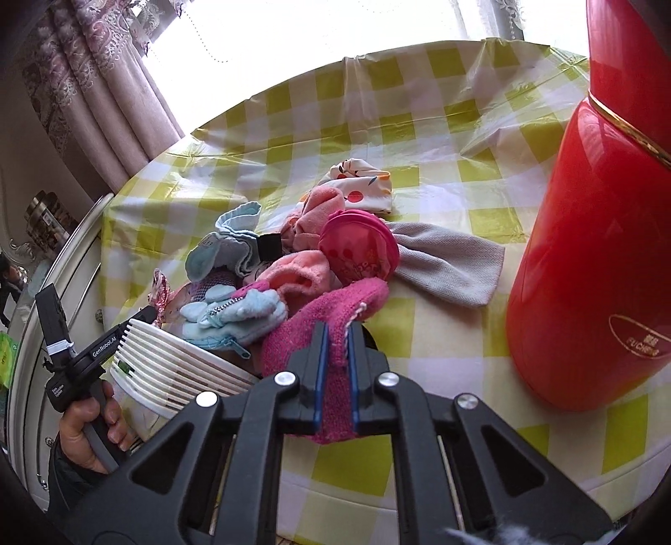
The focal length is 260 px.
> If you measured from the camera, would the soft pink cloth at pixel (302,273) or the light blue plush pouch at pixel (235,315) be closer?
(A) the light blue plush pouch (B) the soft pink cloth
(A) the light blue plush pouch
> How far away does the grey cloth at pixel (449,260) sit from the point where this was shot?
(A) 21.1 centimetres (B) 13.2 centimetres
(A) 21.1 centimetres
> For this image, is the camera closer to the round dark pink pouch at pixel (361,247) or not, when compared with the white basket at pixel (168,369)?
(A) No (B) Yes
(A) No
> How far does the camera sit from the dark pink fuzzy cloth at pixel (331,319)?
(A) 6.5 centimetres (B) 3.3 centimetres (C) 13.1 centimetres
(C) 13.1 centimetres
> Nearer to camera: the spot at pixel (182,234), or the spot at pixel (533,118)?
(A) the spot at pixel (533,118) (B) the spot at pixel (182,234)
(A) the spot at pixel (533,118)
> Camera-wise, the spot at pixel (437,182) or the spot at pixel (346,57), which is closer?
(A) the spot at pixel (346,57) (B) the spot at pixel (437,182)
(B) the spot at pixel (437,182)
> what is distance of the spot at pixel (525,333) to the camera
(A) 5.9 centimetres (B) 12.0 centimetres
(B) 12.0 centimetres
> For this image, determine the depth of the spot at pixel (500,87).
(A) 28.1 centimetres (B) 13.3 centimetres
(A) 28.1 centimetres
